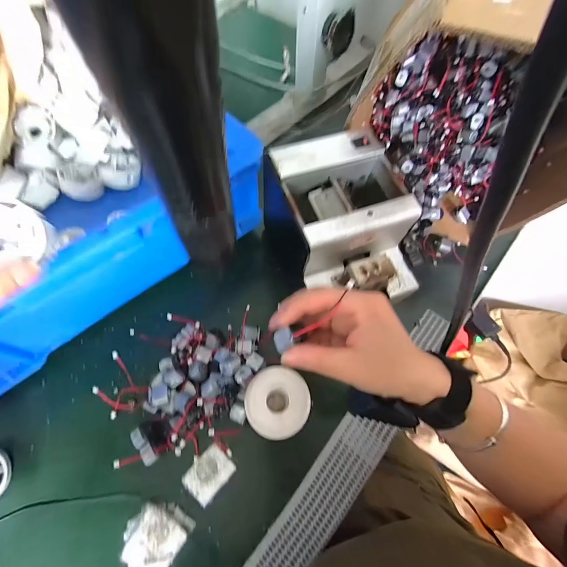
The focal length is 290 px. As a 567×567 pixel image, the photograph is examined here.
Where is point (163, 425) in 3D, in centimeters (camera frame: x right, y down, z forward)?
(-12.9, 15.2, 31.2)

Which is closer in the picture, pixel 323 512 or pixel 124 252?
pixel 124 252

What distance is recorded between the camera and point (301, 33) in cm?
45.0

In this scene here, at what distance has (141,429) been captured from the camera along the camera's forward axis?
0.308 m

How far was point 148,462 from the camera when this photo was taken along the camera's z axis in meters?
0.301

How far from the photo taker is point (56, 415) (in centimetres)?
32.2

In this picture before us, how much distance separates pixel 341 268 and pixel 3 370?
37.4 cm

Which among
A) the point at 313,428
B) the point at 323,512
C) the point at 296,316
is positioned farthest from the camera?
the point at 313,428

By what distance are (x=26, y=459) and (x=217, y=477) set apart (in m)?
0.203

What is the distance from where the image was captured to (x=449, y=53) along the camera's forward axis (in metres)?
0.409

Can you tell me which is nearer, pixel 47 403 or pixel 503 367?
pixel 47 403

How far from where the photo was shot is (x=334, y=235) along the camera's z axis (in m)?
0.268

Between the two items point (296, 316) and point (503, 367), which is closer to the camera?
point (296, 316)

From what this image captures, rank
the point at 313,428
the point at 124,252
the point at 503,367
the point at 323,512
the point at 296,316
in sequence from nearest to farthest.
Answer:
the point at 296,316, the point at 124,252, the point at 323,512, the point at 313,428, the point at 503,367

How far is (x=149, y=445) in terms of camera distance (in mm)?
303

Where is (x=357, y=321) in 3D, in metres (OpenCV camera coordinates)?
(0.051, 0.026, 0.198)

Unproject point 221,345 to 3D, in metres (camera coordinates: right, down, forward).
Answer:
(-0.075, 0.075, 0.349)

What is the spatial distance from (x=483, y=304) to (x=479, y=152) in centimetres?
61.0

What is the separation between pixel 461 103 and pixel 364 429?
0.458 meters

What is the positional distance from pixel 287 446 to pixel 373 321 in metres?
0.432

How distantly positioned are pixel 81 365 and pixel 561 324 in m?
1.025

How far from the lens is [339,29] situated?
44.3cm

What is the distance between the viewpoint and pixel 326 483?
12.24 inches
